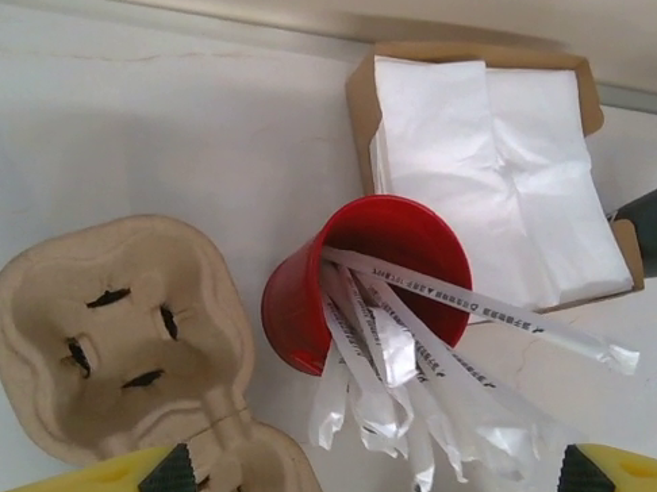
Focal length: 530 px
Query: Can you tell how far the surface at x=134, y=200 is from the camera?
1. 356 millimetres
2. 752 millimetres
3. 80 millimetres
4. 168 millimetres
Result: 1
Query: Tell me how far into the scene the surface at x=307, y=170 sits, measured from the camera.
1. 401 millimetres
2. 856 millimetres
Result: 1
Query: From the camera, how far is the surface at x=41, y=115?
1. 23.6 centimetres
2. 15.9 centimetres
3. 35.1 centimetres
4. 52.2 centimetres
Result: 3
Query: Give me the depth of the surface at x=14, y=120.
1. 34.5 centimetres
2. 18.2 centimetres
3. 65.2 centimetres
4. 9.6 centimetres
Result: 1
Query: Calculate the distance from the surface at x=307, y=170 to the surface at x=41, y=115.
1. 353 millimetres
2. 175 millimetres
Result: 2
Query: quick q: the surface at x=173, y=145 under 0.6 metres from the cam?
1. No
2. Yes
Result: 2
